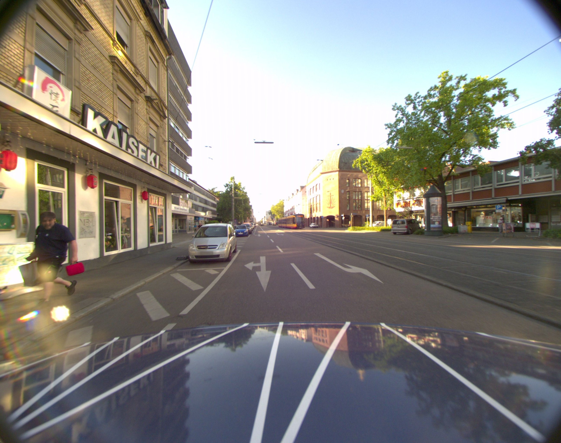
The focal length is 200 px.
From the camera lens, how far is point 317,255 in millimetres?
9873

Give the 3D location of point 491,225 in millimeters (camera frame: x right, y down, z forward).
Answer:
(27225, 250, 25531)

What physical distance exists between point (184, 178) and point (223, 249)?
27.4 metres

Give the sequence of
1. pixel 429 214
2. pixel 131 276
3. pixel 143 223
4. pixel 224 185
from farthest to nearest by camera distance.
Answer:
pixel 224 185 → pixel 429 214 → pixel 143 223 → pixel 131 276

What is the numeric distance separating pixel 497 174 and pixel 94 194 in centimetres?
3523

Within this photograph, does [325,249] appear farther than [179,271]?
Yes

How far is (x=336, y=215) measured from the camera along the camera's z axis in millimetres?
55311

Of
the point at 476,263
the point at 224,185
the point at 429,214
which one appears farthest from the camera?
the point at 224,185

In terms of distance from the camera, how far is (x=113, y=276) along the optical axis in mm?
6291

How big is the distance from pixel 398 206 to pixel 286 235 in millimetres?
25117

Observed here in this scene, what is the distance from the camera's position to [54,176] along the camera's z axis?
5744mm

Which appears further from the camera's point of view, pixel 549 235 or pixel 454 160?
pixel 454 160

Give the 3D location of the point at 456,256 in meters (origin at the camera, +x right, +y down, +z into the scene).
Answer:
(7.59, 1.43, 8.57)

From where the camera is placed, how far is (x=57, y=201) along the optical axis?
561 centimetres

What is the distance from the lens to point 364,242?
14.6 metres

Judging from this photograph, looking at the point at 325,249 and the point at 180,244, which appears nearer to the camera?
the point at 325,249

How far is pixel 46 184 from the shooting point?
571 cm

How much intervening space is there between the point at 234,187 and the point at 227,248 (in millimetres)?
48979

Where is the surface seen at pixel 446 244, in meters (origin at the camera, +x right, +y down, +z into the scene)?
(12.00, 1.49, 14.31)

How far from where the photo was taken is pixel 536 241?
49.5 ft

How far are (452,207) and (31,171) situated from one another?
37897 millimetres

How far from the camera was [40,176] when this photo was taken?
18.6ft

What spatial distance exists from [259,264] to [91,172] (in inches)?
263
